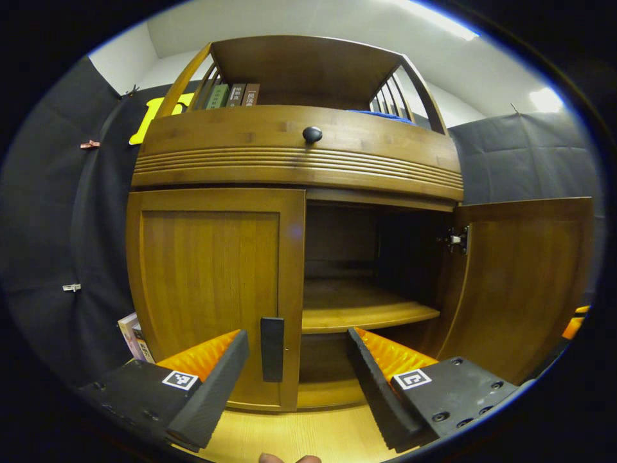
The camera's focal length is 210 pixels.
<question>Which lies at the greater depth: the dark vertical handle located at (272, 339) or pixel (394, 287)?</question>
<answer>pixel (394, 287)</answer>
<question>depth from camera for the wooden shoe cabinet located at (297, 164)</question>
<answer>10.3 inches</answer>
<question>Please give distance of pixel (394, 287) from the dark vertical handle located at (272, 339).</question>
<answer>15.0 inches</answer>
<question>Judging by depth only, is pixel (279, 287) nearer to the viewer than pixel (320, 80)? True or false?</question>
<answer>true</answer>
<question>Estimate the real-world distance between pixel (437, 166) and the wooden shoe cabinet located at (297, 164).</question>
<answer>9.1 inches</answer>
<question>How much is the distance from pixel (252, 299) to the round knob located at (311, 133)?</question>
<answer>10.6 inches</answer>
